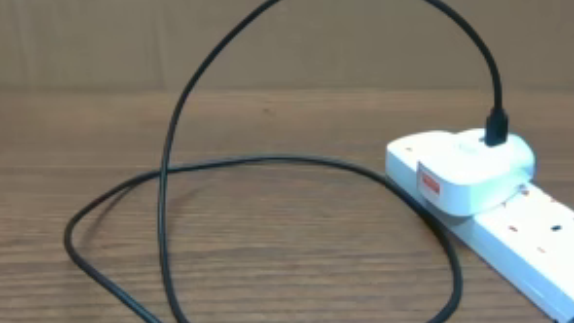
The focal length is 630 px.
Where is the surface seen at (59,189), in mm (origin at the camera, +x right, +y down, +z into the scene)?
(-175, 21, 480)

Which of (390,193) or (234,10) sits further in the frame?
(234,10)

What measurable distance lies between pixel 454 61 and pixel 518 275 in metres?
0.292

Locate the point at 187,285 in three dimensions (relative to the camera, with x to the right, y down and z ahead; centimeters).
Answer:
(-6.0, 7.3, 38.2)

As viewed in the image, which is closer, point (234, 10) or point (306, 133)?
point (306, 133)

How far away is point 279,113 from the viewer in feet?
1.913

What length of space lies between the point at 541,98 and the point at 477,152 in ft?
0.780

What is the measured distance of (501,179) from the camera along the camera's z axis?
38.6 centimetres

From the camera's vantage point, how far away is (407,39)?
1.972ft

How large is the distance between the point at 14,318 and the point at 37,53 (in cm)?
35.8

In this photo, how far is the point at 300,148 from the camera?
0.522 m

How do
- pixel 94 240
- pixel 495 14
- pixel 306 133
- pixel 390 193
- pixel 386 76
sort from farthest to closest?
pixel 386 76 → pixel 495 14 → pixel 306 133 → pixel 390 193 → pixel 94 240

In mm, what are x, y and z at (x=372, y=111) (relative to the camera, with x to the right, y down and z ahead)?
(77, -46, 580)

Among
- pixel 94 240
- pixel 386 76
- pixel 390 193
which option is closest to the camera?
pixel 94 240

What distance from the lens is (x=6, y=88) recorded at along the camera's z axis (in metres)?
0.663

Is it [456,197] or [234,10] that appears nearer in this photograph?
[456,197]

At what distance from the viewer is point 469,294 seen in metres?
0.368

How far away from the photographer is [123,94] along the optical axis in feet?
2.083

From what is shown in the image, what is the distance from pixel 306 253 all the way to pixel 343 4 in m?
0.278

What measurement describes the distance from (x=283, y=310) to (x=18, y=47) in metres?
0.439

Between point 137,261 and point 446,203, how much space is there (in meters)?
0.196

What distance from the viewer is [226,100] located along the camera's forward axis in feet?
2.016

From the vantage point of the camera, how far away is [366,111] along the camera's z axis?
580 millimetres
